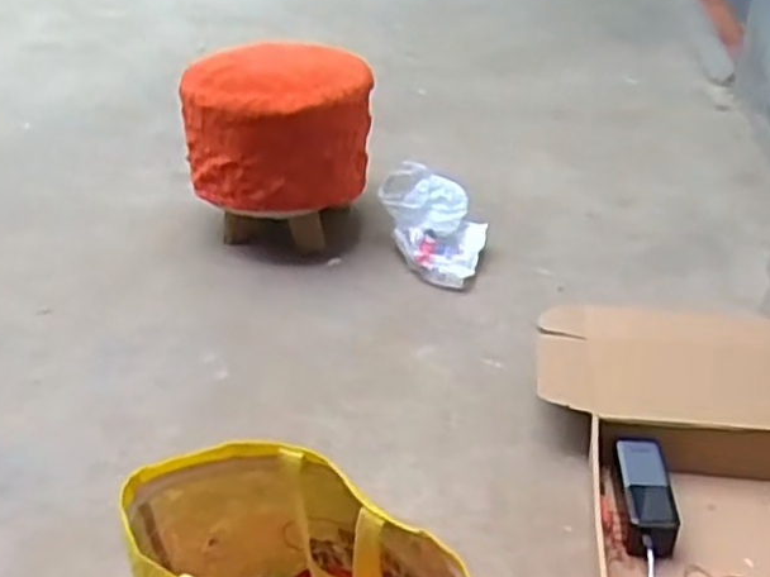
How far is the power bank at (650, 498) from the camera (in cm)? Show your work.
Edge pixels: (638, 438), (656, 557)
Physical span ≈ 13.6 cm
Span in pixels = √((656 − 638)² + (557 − 438)²) = 120 px
Focal length ≈ 890 px
Depth = focal length × physical span ÷ span in pixels = 890 × 13.6 ÷ 120 = 100.9 cm
